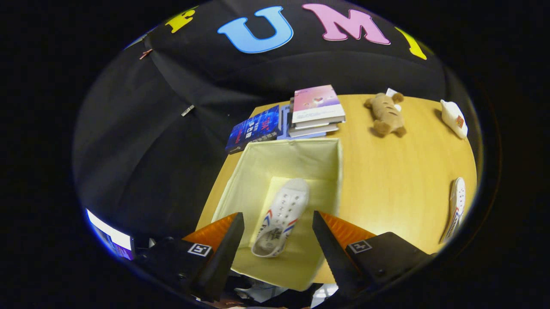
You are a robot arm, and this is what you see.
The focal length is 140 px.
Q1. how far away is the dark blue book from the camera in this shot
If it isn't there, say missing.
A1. Seen from the camera, the dark blue book lies at a depth of 56.1 cm.

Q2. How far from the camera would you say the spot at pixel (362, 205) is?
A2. The spot at pixel (362, 205) is at a depth of 28.5 cm.

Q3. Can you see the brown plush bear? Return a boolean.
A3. true

